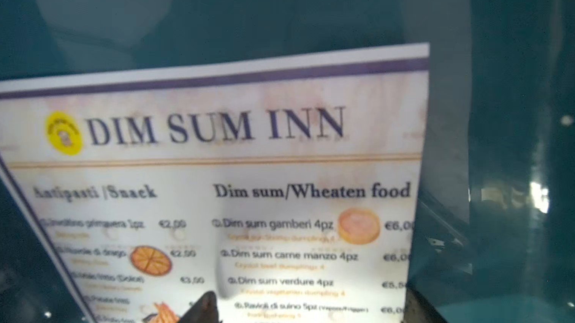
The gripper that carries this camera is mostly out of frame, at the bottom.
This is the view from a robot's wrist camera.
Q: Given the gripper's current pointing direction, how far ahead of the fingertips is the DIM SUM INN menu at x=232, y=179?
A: About 6mm, forward only.
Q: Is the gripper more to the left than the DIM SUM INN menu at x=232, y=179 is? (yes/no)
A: no
